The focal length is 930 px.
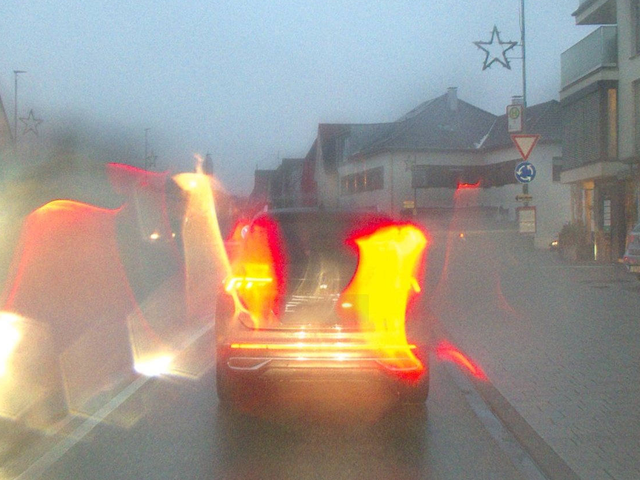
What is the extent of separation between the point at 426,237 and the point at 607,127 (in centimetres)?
2752

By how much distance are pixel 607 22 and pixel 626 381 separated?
31.4 metres

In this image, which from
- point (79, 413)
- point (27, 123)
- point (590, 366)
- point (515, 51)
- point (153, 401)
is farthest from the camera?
point (27, 123)

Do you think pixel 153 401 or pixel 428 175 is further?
pixel 428 175

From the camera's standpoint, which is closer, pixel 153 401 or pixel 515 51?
pixel 153 401

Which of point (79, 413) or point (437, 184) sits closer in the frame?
point (79, 413)

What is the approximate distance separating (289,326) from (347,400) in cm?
71

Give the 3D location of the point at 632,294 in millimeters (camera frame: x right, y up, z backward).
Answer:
(5397, -899, -16385)

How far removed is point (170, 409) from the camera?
24.8ft

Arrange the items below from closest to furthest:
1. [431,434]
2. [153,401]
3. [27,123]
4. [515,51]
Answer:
1. [431,434]
2. [153,401]
3. [515,51]
4. [27,123]

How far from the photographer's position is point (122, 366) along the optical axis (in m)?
10.00

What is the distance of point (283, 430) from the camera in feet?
23.2

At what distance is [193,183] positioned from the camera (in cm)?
2923

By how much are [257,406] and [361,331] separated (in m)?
1.00

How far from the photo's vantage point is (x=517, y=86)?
2672cm

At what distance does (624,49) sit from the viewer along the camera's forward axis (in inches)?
1280

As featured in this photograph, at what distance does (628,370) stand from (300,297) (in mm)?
3737

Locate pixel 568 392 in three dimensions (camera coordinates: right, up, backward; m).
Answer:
(2.20, -1.29, -8.39)

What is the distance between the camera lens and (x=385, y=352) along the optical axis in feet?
23.4

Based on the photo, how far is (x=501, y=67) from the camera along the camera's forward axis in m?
26.8

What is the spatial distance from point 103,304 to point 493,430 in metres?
10.6

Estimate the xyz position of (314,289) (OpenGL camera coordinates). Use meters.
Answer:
(-0.05, -0.37, -7.24)

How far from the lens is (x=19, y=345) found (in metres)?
8.26
